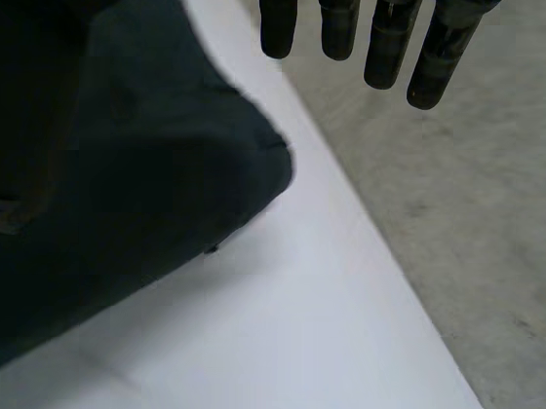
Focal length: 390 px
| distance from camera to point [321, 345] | 33.4 centimetres |
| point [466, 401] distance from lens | 52.8 centimetres |
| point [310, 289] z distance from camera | 36.9 centimetres |
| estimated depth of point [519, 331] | 53.5 centimetres |
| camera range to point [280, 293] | 32.9 centimetres |
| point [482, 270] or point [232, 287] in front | Point [232, 287] |
